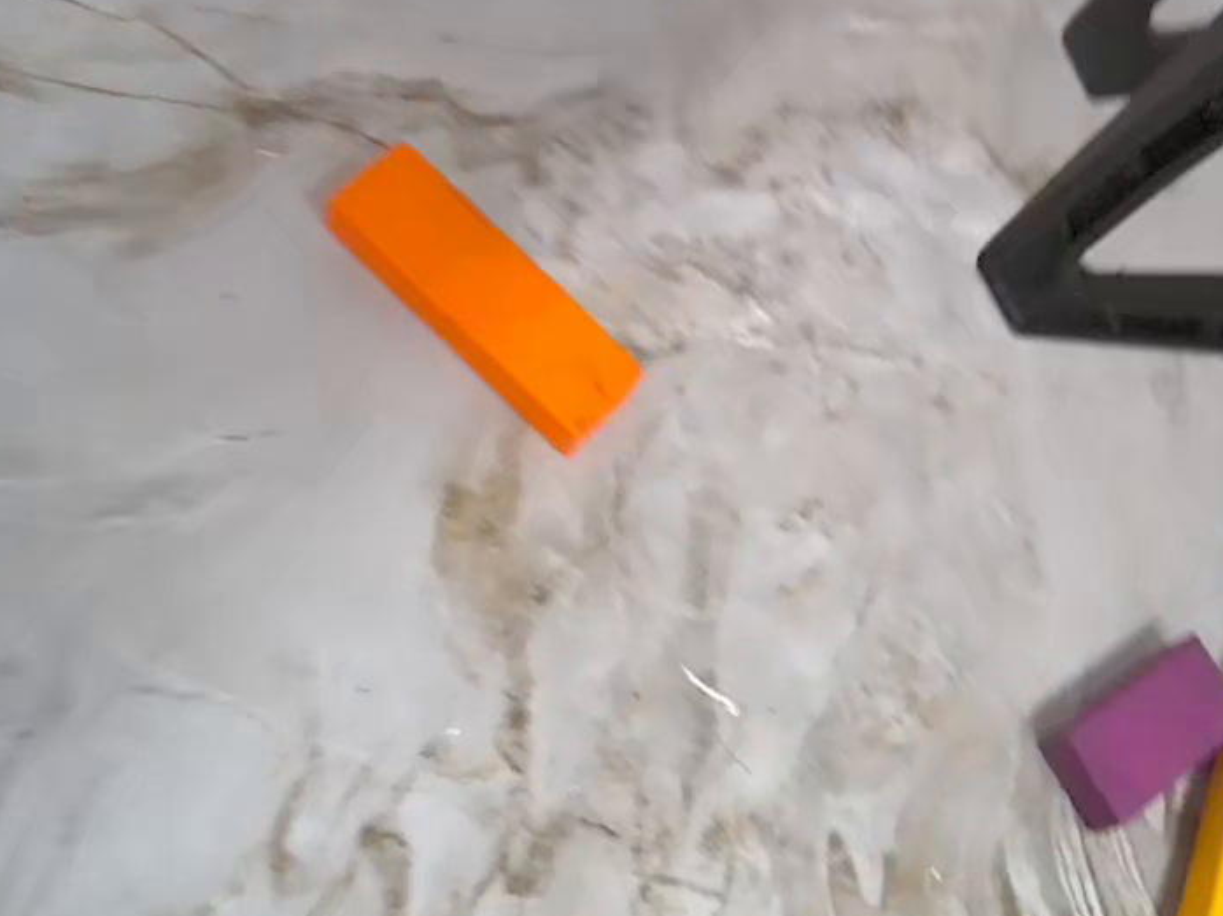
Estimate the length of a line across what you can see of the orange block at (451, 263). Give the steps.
Physical size ≈ 9.0 cm
Endpoints: (360, 175), (609, 416)
Size in the image = √((609 - 360)² + (416 - 175)²) = 347 px
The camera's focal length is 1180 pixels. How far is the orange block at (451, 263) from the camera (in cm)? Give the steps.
Distance = focal length × physical size / size in the image = 1180 × 9.0 / 347 = 30.6 cm
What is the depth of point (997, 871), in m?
0.327
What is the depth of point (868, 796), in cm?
32.1
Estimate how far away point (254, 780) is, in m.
0.274
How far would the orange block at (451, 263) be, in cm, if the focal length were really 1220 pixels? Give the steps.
Distance = focal length × physical size / size in the image = 1220 × 9.0 / 347 = 31.6 cm
